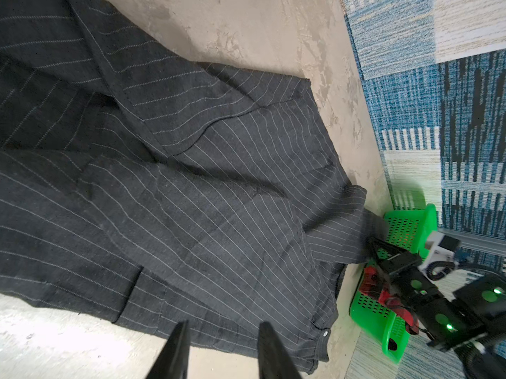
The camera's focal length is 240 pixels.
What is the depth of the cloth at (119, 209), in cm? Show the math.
Physical size ~ 20.4 cm
Opposite edges: (94, 315), (160, 44)
Apparent size = sqrt((160 - 94)**2 + (315 - 44)**2) = 279 px
Distance from the camera = focal length * physical size / apparent size = 240 * 20.4 / 279 = 17.5 cm
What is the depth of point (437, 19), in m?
0.355
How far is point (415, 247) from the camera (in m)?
0.555
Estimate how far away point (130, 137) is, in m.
0.184
